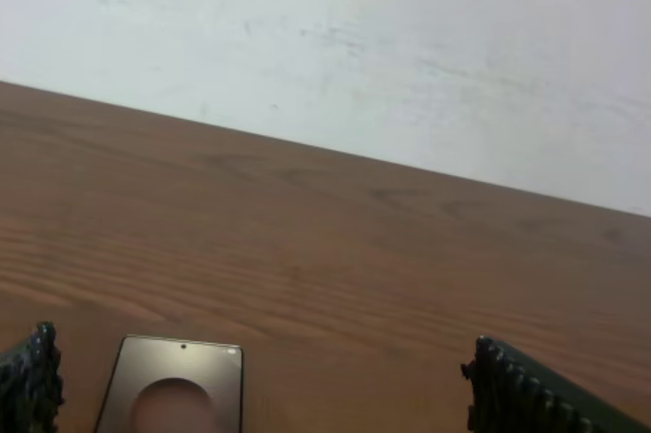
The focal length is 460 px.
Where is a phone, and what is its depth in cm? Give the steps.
Location: (171, 409)
Opposite edges: (106, 394), (242, 394)
Span in the image = 242 − 106 = 136 px
Physical span ≈ 7.9 cm
Depth = focal length × physical span ÷ span in the image = 460 × 7.9 ÷ 136 = 26.7 cm
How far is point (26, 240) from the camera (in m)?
0.349
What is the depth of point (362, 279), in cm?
40.3
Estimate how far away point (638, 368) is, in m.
0.388
